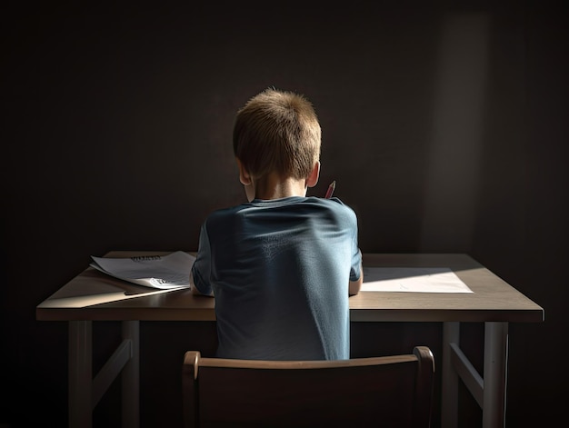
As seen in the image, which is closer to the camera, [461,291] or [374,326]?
[461,291]

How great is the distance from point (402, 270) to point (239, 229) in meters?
0.68

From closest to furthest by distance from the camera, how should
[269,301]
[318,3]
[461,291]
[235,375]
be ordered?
[235,375], [269,301], [461,291], [318,3]

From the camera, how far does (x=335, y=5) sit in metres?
1.93

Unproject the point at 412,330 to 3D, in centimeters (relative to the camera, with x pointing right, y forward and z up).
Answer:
(40, 206, -36)

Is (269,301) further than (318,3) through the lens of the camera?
No

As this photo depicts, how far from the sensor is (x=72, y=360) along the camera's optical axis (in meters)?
1.44

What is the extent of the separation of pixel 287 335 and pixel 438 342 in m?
1.05

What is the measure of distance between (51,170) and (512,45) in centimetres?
141

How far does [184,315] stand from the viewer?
1.36 metres

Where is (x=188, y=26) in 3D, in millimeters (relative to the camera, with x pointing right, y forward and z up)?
(-280, 1940, 547)

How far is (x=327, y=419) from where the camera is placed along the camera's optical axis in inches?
34.4

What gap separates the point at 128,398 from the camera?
195 centimetres

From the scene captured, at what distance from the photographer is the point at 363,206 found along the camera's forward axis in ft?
6.54

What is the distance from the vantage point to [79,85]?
6.43ft

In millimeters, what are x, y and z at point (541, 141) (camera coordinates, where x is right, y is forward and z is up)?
(763, 1972, 216)

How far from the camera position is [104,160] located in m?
1.98

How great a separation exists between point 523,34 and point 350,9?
512 millimetres

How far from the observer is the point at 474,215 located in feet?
6.57

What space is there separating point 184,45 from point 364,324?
3.30ft

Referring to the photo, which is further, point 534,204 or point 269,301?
point 534,204

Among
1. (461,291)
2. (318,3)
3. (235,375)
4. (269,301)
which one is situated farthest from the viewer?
(318,3)

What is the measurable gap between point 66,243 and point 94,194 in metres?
0.17
